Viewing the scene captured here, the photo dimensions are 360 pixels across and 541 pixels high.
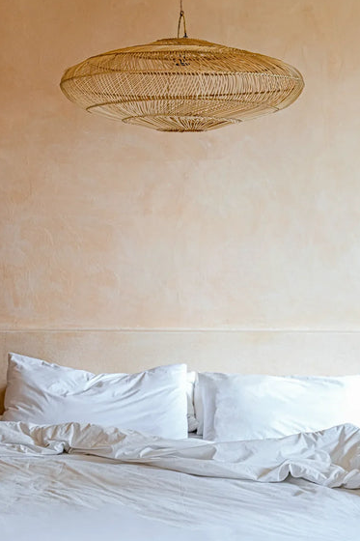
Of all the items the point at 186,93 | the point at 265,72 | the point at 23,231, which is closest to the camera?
the point at 265,72

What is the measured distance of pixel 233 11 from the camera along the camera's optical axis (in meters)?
3.90

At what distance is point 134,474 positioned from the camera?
2844mm

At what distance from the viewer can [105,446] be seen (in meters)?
3.03

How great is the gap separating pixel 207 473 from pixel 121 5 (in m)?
2.30

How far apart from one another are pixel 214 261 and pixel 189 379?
0.59 m

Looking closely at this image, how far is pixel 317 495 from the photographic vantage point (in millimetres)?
2640

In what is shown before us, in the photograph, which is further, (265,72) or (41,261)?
(41,261)

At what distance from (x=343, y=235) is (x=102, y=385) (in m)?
1.38

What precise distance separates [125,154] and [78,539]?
2.11 metres

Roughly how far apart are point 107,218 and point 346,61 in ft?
4.61

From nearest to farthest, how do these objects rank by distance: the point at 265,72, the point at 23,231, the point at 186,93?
the point at 265,72 < the point at 186,93 < the point at 23,231

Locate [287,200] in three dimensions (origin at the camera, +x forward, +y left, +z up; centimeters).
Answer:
(394, -52, 34)

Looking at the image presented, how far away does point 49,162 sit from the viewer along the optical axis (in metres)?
3.87

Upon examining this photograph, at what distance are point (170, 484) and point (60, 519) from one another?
460mm

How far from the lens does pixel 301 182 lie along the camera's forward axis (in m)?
3.94

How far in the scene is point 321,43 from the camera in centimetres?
394

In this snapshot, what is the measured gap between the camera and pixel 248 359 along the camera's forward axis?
3.86 m

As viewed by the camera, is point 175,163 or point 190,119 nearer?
point 190,119

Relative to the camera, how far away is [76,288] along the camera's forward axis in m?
3.86

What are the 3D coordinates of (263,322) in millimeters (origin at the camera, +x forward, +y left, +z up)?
(3908, -404, -251)

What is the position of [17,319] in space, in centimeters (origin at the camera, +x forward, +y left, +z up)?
(384, 78, -23)

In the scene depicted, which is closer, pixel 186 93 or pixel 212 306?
pixel 186 93
